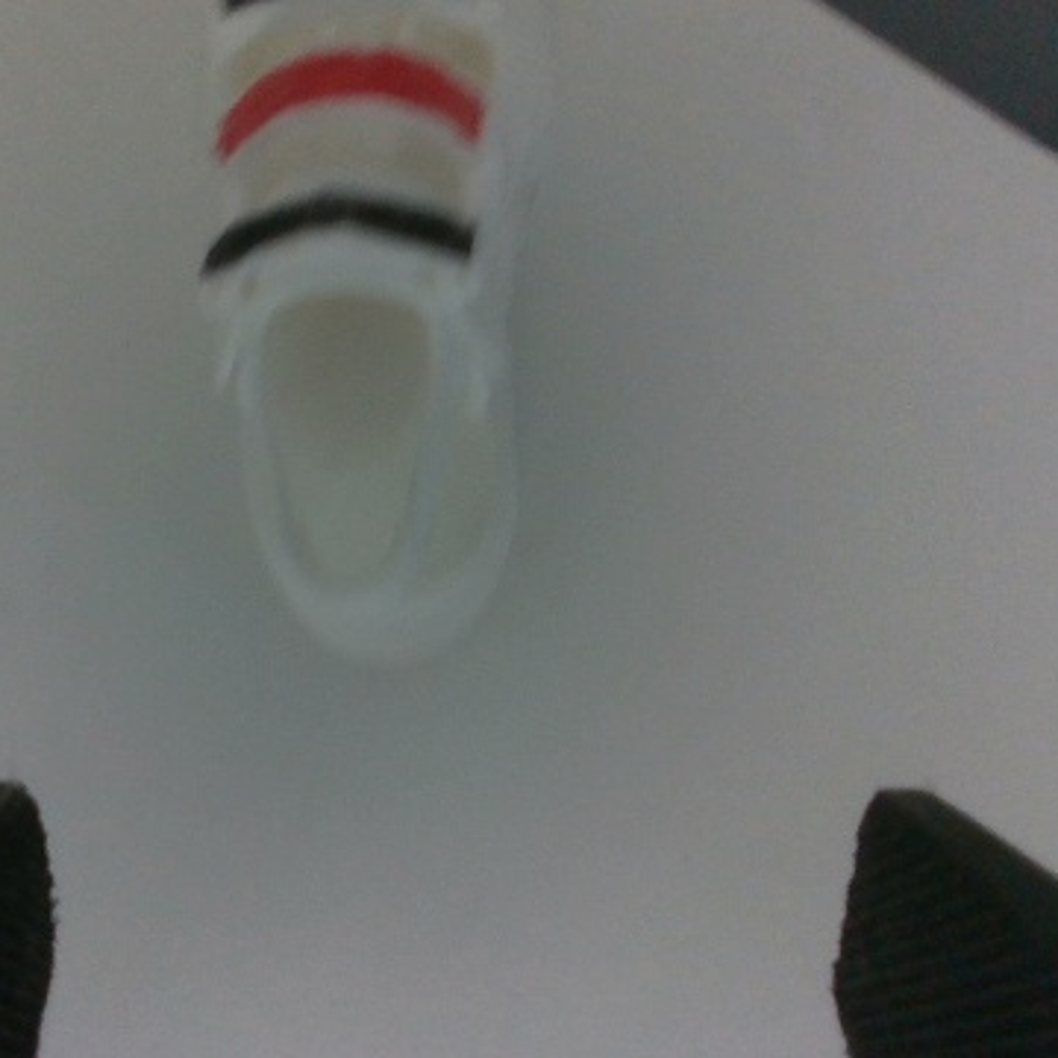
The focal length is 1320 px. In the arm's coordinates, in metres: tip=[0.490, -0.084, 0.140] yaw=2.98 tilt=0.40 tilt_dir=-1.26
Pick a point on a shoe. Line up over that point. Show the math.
Shoe: pixel (365, 351)
Spot straight below the gripper: (531, 714)
Error right in the picture ≈ -0.029 m
Error up in the picture ≈ 0.066 m
Picture right, in the arm's axes = (cos(yaw), sin(yaw)) = (cos(2.98), sin(2.98)) = (-0.987, 0.161)
Picture up, in the arm's axes = (-sin(yaw), cos(yaw)) = (-0.161, -0.987)
Move = error right × picture right + error up × picture up = -0.029 × (-0.987, 0.161) + 0.066 × (-0.161, -0.987) = (0.018, -0.070) m
New position = tip + move = (0.490, -0.084) + (0.018, -0.070) = (0.508, -0.154) m
Distance to move = √(0.018² + (-0.070)²) = 0.072 m
Already lined up (within 0.02 m)? 0.072 ≥ 0.02, so no
